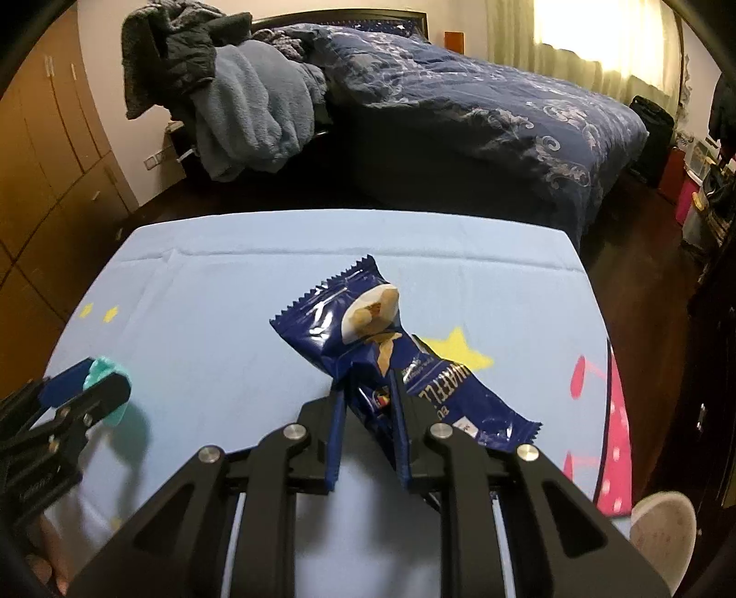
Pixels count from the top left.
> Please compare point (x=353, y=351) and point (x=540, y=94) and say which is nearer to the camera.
Point (x=353, y=351) is closer to the camera.
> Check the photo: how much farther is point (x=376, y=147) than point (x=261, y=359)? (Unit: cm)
Estimated 43.8 cm.
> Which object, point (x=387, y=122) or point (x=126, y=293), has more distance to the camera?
Point (x=387, y=122) is the more distant one.
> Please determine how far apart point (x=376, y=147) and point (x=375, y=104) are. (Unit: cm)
Estimated: 11.5 cm.
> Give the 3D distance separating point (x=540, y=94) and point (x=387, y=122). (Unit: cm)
About 34.6 cm, straight-line.
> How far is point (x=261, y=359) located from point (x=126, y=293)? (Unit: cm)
About 21.5 cm apart.
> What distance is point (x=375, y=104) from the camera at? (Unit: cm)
Approximately 51.1 cm.
